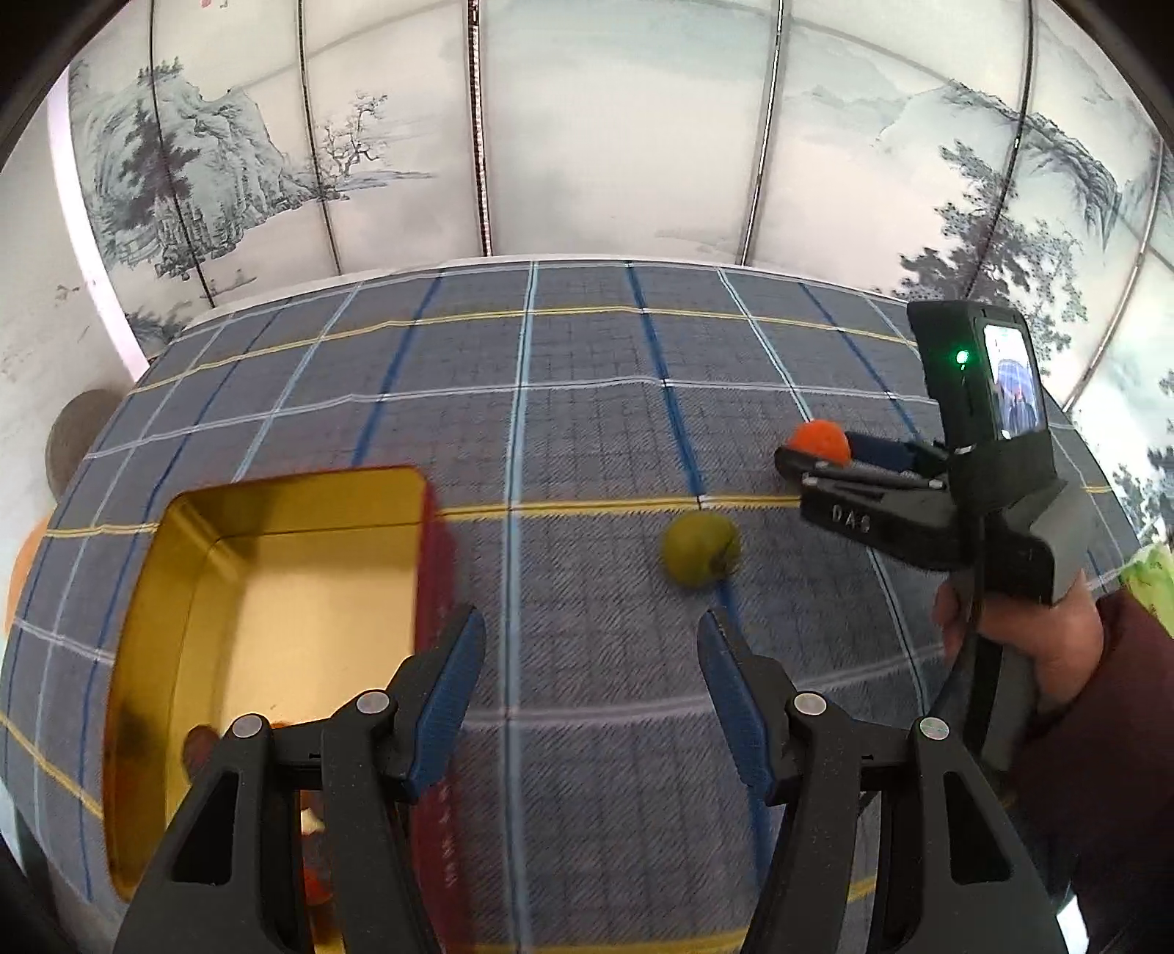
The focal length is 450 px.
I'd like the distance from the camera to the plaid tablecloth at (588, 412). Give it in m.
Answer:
about 0.291 m
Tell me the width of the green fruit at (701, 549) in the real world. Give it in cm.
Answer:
about 3.8 cm
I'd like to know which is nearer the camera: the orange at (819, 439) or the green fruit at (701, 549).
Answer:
the green fruit
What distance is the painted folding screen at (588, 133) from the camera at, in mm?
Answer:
about 575 mm
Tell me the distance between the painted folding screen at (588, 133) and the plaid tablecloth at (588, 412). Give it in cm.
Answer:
about 62.0 cm
